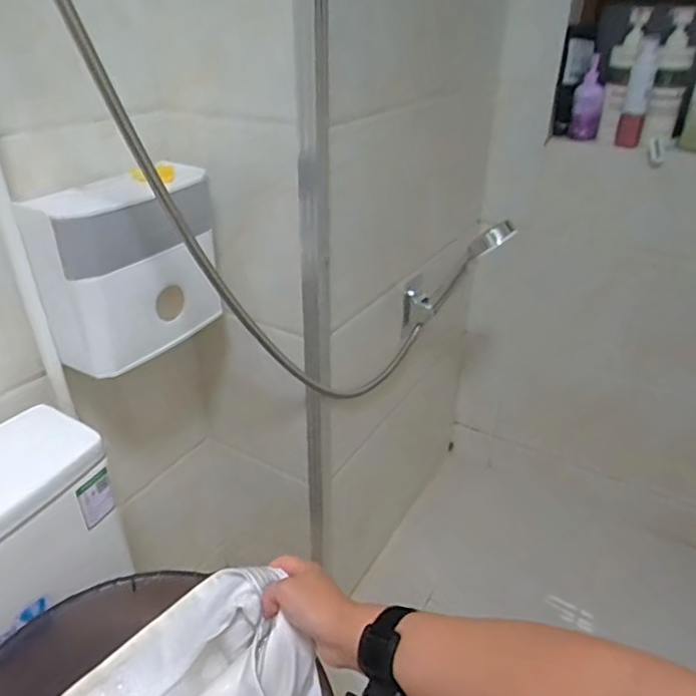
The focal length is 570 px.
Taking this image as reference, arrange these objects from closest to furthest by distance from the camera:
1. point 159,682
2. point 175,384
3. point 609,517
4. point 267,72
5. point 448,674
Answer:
1. point 448,674
2. point 159,682
3. point 267,72
4. point 175,384
5. point 609,517

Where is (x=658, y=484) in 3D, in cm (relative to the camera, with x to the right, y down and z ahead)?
(75.8, 33.4, 138.6)

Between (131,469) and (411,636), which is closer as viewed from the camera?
(411,636)

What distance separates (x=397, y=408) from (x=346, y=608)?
123.9cm

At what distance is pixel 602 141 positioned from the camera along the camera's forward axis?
4.265 ft

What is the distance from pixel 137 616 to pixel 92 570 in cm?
10.0

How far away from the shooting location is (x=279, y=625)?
1.737 ft

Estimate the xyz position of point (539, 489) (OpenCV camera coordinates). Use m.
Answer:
(0.547, 0.406, 1.625)

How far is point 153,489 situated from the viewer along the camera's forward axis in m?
1.080

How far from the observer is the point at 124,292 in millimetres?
703

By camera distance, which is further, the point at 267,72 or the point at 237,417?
the point at 237,417

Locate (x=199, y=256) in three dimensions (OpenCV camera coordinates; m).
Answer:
(-0.169, -0.104, 0.642)

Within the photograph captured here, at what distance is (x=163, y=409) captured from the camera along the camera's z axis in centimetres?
105.0

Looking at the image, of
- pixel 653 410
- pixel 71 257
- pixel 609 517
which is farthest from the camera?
pixel 609 517

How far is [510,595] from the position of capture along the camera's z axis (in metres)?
1.772

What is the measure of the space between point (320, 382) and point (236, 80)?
44.2 centimetres

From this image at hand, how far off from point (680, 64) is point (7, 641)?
5.108 feet

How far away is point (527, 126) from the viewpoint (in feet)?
4.291

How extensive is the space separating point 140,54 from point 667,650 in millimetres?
1591

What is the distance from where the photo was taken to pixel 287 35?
67.0 centimetres

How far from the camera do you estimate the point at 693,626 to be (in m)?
1.282

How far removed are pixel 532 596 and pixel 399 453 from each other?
601mm

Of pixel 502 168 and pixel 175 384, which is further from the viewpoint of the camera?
pixel 502 168
